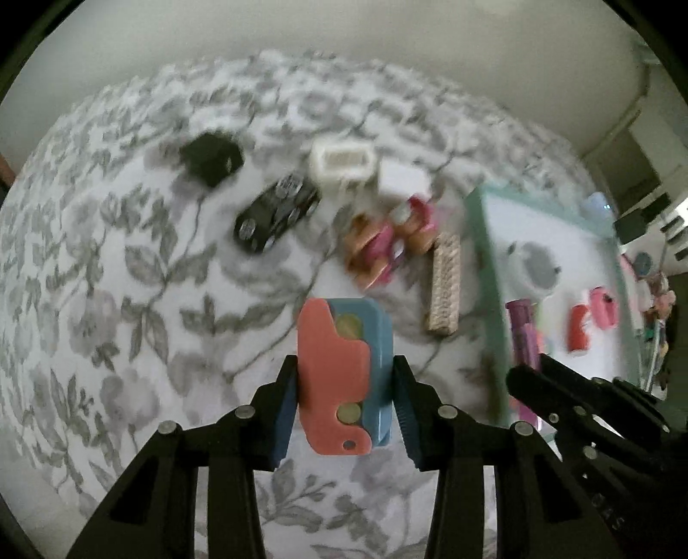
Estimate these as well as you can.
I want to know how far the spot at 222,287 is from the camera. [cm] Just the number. 17.5
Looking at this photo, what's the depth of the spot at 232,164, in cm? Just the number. 19.5
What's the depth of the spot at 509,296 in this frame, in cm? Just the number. 20.2
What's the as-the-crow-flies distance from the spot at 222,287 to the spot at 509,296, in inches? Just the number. 9.3
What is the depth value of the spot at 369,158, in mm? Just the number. 195
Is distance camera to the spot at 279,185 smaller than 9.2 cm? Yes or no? no
